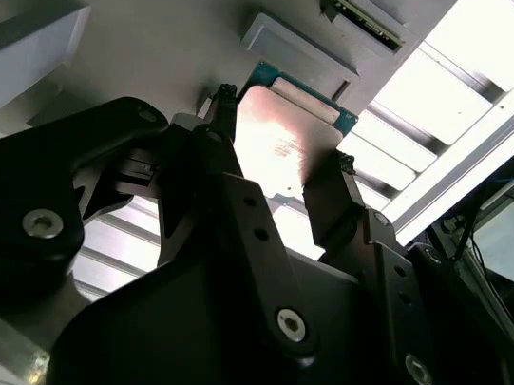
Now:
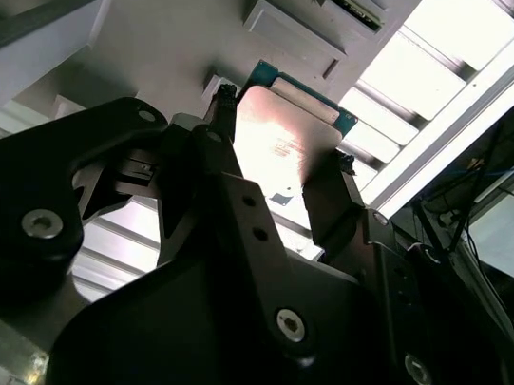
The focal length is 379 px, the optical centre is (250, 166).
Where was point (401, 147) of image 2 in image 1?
[417, 174]
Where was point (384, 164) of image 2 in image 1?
[397, 192]
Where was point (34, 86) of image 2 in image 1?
[6, 108]
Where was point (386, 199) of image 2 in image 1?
[400, 227]
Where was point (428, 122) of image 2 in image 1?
[447, 147]
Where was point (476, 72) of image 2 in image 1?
[504, 93]
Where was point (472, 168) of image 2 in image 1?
hidden
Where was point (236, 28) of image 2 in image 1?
[232, 44]
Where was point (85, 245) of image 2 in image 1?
hidden
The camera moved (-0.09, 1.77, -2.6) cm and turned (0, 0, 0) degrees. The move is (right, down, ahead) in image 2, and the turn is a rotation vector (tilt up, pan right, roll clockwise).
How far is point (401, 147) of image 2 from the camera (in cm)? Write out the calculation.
Match in image 1: (417, 174)
Lens distortion: small
Without the rotation = (417, 174) rotated by (0, 0, 0) degrees = (417, 174)
Disparity in y = 174 - 147 = 27 px
Pixels from centre = 174 - 166 = 8 px
Depth = (focal length · move down - pixels from centre · move ahead) / disparity = (379 · 1.77 - 8 · (-2.6)) / 27 = (670.83 - (-20.8)) / 27 = 691.63 / 27 = 25.6 cm
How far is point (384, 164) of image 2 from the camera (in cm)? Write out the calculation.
Match in image 1: (397, 192)
Lens distortion: small
Without the rotation = (397, 192) rotated by (0, 0, 0) degrees = (397, 192)
Disparity in y = 192 - 164 = 28 px
Pixels from centre = 192 - 166 = 26 px
Depth = (focal length · move down - pixels from centre · move ahead) / disparity = (379 · 1.77 - 26 · (-2.6)) / 28 = (670.83 - (-67.6)) / 28 = 738.43 / 28 = 26.4 cm
